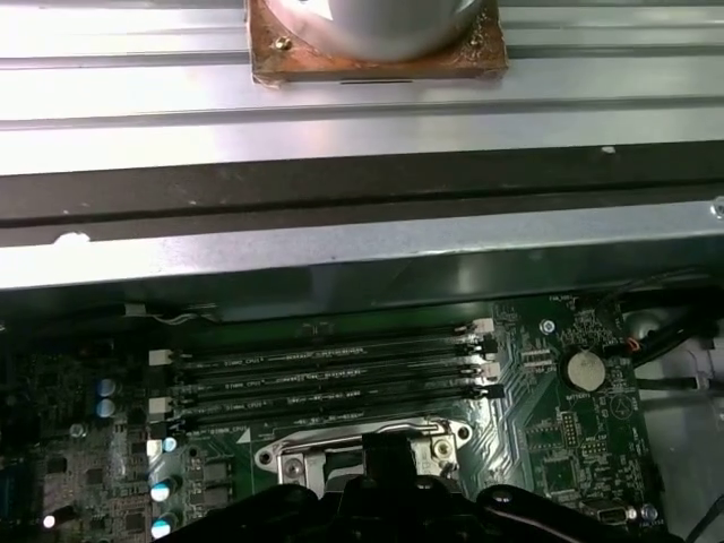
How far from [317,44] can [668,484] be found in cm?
31.0

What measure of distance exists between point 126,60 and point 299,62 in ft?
0.331

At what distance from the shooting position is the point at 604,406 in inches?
8.91

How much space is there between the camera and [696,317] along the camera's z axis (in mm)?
247

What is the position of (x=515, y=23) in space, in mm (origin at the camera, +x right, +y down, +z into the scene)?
(101, -165, 289)

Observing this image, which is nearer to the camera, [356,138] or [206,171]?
[206,171]

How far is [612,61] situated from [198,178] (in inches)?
12.53

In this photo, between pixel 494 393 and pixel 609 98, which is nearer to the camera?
pixel 494 393

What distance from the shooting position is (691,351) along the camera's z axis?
0.834 feet

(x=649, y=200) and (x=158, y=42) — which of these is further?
(x=158, y=42)

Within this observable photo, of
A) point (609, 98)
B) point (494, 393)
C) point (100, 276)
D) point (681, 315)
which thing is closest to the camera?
point (100, 276)

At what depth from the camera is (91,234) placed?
71 millimetres

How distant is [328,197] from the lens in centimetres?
7.5

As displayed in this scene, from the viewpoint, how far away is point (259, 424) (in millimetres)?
208

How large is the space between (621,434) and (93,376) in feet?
0.846

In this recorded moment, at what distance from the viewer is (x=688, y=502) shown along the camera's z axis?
0.766 feet

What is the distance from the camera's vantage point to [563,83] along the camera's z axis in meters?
0.286

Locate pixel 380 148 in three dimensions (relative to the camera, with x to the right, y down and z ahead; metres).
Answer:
(0.012, -0.075, 0.265)

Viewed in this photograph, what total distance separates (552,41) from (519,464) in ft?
0.855

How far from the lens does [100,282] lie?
2.77 inches

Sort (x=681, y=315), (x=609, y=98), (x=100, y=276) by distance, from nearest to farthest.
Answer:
(x=100, y=276), (x=681, y=315), (x=609, y=98)

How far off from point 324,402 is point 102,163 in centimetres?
17.7

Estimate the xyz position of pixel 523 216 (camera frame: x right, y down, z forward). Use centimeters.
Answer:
(2.9, -1.1, 7.9)
